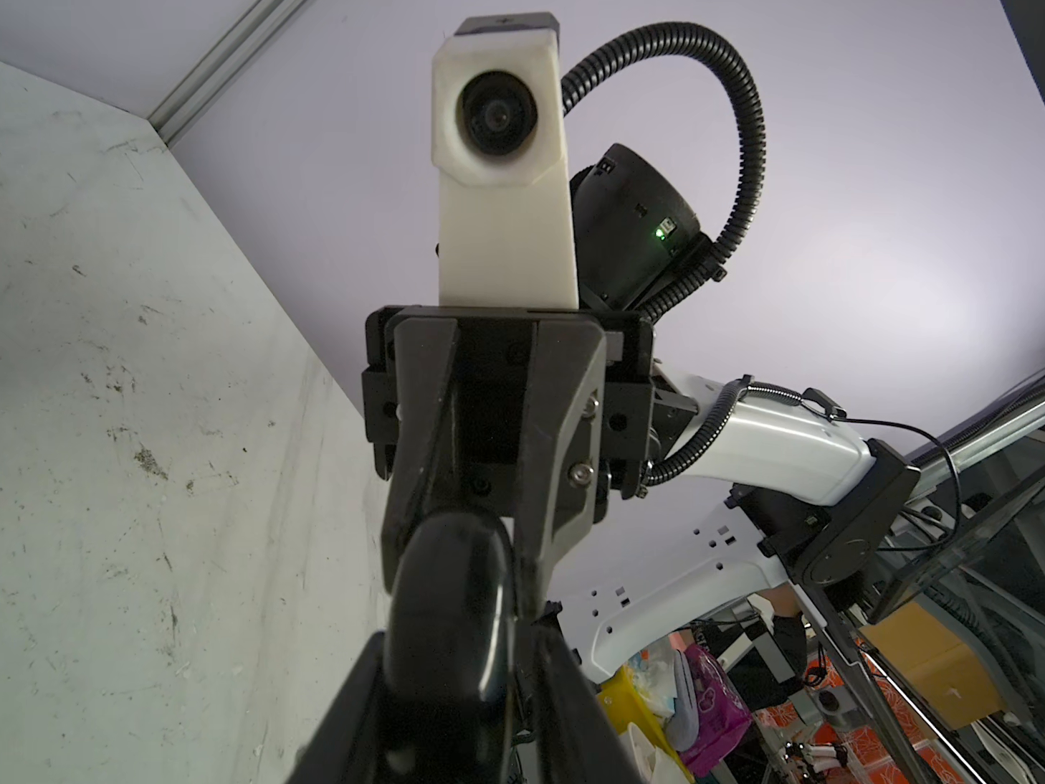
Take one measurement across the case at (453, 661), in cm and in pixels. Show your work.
True span ≈ 2.2 cm
Edge pixels: (382, 659), (515, 664)
Span in the image = √((515 - 382)² + (664 - 659)²) = 133 px
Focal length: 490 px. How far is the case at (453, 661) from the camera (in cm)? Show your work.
Depth = focal length × true span / span in the image = 490 × 2.2 / 133 = 8.1 cm
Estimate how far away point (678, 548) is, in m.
0.460
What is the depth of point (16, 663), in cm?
23.0
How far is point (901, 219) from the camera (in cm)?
64.4
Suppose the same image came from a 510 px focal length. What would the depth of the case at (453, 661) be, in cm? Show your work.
Depth = focal length × true span / span in the image = 510 × 2.2 / 133 = 8.4 cm
